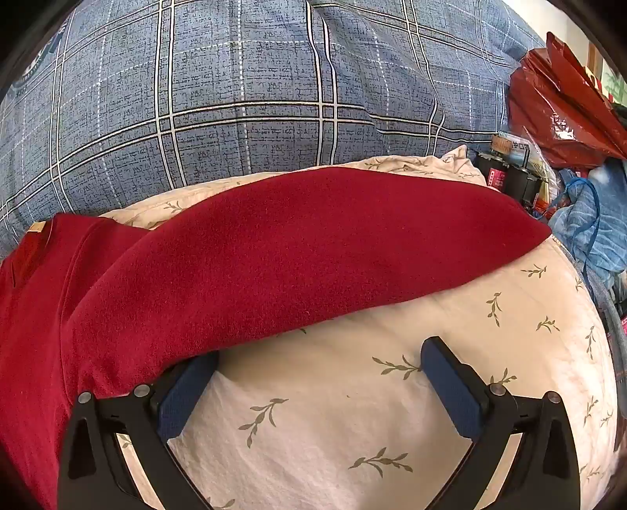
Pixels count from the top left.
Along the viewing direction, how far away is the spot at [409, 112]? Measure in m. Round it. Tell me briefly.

The camera sees the spot at [409, 112] at a depth of 0.22 m.

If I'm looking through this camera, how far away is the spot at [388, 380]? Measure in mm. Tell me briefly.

The depth of the spot at [388, 380] is 94 mm.

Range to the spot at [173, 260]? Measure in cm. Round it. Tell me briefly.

From the viewpoint of this photo, the spot at [173, 260] is 10 cm away.

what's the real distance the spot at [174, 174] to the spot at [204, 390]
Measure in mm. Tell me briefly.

distance from the spot at [174, 174] to the spot at [204, 390] is roughly 205 mm

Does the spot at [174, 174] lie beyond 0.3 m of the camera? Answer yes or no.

no

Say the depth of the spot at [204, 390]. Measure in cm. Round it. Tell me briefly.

From the viewpoint of this photo, the spot at [204, 390] is 9 cm away.

